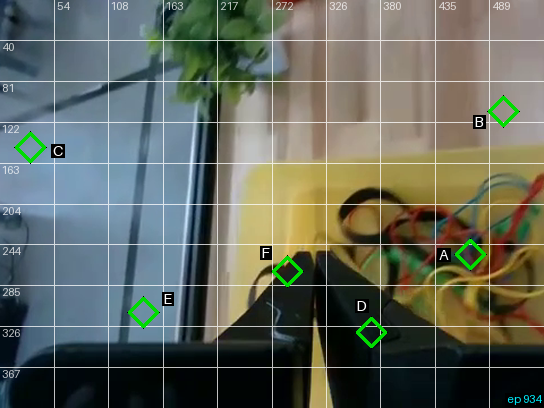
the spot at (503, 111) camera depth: 11 inches
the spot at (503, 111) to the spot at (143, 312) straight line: 74 inches
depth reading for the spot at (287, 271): 4 inches
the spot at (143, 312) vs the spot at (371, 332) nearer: the spot at (371, 332)
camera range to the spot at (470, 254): 10 inches
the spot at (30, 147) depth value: 115 inches
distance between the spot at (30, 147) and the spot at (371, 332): 137 inches
